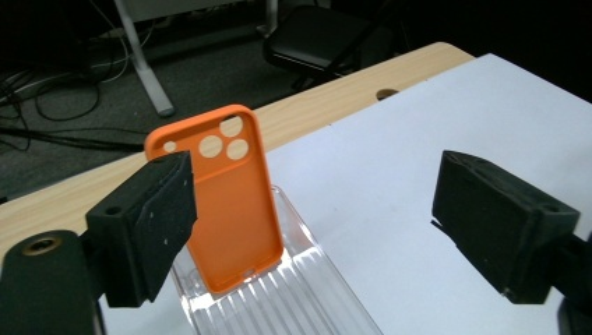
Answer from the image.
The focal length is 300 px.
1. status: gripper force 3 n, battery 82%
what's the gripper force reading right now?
the gripper force is 3 n.
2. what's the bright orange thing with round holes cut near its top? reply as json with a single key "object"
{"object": "phone case"}
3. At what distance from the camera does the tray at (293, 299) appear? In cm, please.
26.4 cm
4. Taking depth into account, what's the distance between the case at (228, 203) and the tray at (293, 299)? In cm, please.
10.6 cm
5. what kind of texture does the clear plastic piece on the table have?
parallel raised ridges
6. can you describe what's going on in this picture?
a gripper with two dark jaws is open over a table, with an orange phone case propped up in a clear ridged plastic holder. a big white sheet covers much of the wooden tabletop. behind it there's a dark floor with loose cables, a pale furniture leg and what looks like a black chair.
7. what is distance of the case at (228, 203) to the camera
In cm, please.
23.3 cm
